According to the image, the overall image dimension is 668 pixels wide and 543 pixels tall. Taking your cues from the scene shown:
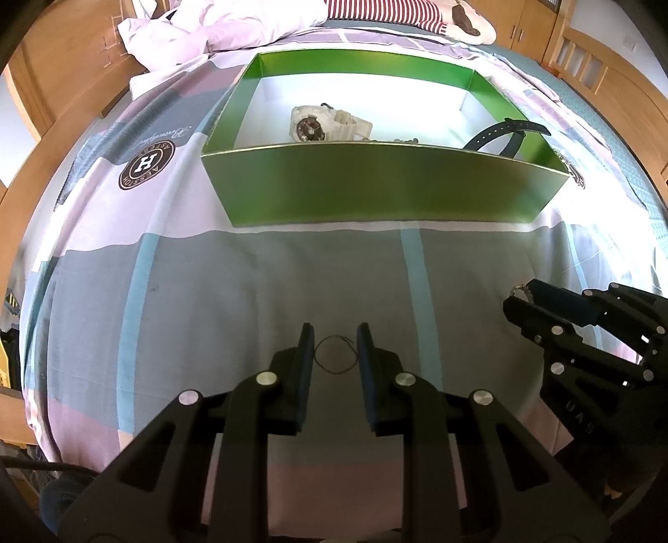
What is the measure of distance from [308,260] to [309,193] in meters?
0.04

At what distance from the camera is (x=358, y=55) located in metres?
0.22

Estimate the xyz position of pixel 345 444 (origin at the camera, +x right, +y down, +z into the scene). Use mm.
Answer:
(7, 101, 119)

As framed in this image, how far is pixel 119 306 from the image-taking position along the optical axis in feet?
0.48

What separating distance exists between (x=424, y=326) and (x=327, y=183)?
107 mm

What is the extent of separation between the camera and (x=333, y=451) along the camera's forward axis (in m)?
0.12

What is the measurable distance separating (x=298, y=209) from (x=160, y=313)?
4.85 inches

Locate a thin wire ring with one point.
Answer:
(336, 354)

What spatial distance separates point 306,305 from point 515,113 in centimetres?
27.5

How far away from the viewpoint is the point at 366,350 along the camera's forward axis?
9.8cm

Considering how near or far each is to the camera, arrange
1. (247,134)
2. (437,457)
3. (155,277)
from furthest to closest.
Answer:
(247,134) → (155,277) → (437,457)

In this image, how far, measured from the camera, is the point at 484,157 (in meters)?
0.13

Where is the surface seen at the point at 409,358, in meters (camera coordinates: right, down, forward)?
(0.046, 0.056, 0.143)

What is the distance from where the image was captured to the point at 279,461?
113 mm

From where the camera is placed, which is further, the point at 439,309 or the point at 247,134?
the point at 247,134

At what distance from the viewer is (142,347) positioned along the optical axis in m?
0.14

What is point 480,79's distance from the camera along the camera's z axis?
0.21 m

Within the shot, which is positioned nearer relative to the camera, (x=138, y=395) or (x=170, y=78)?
(x=138, y=395)
